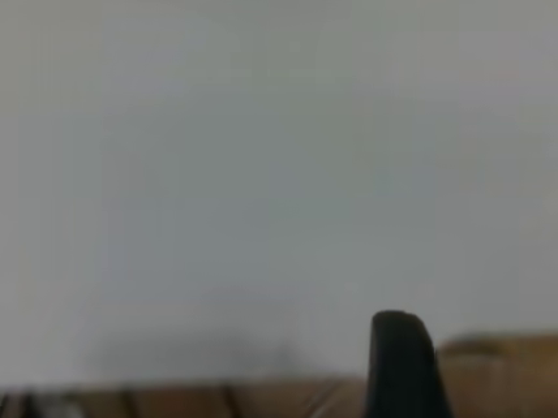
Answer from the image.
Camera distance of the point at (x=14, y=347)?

About 511 mm

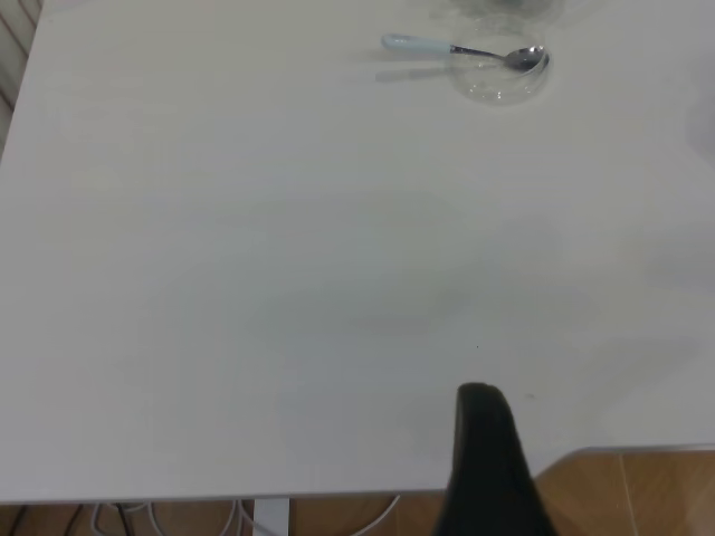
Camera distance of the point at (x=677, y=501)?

About 1284 mm

